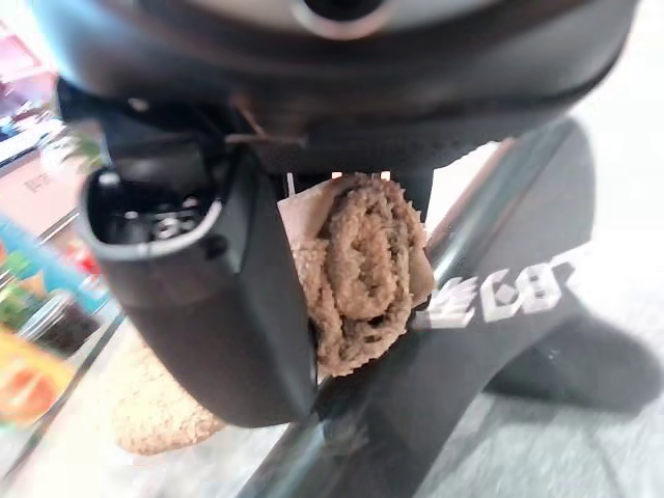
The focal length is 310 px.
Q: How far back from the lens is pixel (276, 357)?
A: 0.070 m
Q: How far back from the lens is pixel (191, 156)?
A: 0.053 m
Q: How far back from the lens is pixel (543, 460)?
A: 0.373 m
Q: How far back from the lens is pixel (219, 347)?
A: 0.064 m
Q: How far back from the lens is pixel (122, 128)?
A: 0.051 m
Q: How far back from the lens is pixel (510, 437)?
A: 0.408 m
